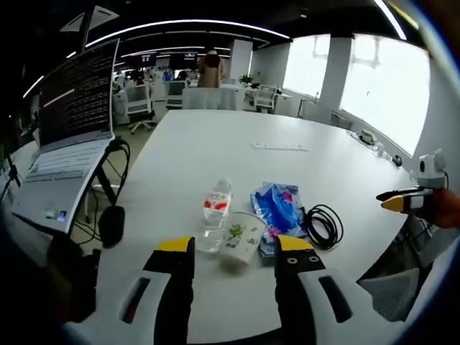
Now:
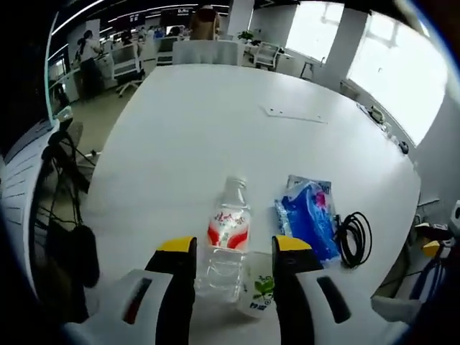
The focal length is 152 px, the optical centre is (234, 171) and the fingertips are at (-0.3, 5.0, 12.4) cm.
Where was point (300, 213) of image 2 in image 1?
[269, 204]
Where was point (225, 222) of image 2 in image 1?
[214, 197]
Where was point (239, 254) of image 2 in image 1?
[221, 214]
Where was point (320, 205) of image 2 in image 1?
[288, 201]
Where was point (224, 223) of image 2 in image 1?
[214, 197]
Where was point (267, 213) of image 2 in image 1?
[246, 205]
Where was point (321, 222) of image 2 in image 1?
[289, 212]
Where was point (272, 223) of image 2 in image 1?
[249, 212]
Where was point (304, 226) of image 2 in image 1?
[273, 213]
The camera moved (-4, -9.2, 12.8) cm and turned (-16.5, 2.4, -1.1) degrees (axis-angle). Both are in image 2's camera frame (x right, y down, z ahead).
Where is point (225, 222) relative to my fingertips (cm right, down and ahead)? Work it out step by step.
Match in image 1: (214, 197)
Lens distortion: small
Corrected for the turn = (214, 197) rotated by (16.5, -2.4, 1.1) degrees = (208, 152)
Shift in y = 152 - 222 = -70 px
Pixels from centre = 152 - 171 = -19 px
Depth = (focal length · move down - pixels from centre · move ahead) / shift = (152 · (-9.2) - (-19) · 12.8) / (-70) = (-1398.4 - (-243.2)) / (-70) = -1155.2 / (-70) = 16.5 cm
Right of the camera ≈ -1.0 cm
Down from the camera ≈ 5.8 cm
Offset = (right, down, depth) - fingertips = (-1.0, 5.8, 16.5) - (-0.3, 5.0, 12.4) = (-0.7, 0.8, 4.1) cm
Is that point where the fingertips would close? no
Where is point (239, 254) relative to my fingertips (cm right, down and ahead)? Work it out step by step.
Match in image 1: (221, 214)
Lens distortion: too large to triangulate
Estimated depth ≈ 14.6 cm
Right of the camera ≈ 0.6 cm
Down from the camera ≈ 9.0 cm
Offset = (right, down, depth) - fingertips = (0.6, 9.0, 14.6) - (-0.3, 5.0, 12.4) = (0.9, 4.0, 2.2) cm
Is that point where the fingertips would close? no
